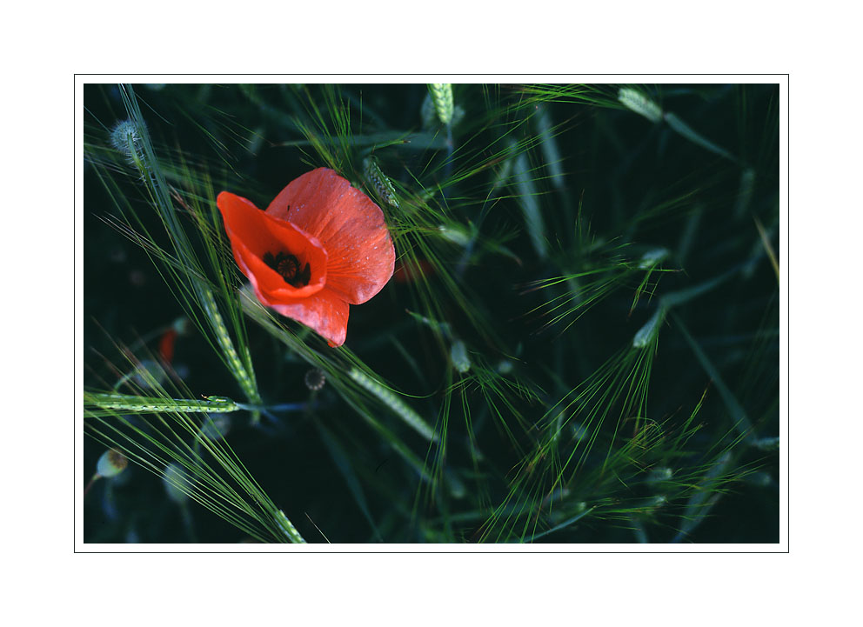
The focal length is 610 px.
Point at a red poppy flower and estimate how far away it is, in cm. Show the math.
Pixel: (311, 250)
Endpoints: (217, 197), (381, 288)
Span in the image = sqrt((381 - 217)**2 + (288 - 197)**2) = 188 px
Actual span ~ 6.3 cm
Distance from the camera = focal length * actual span / span in the image = 610 * 6.3 / 188 = 20.4 cm
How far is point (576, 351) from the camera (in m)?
0.229
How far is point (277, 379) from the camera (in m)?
0.234
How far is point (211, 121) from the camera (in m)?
0.214
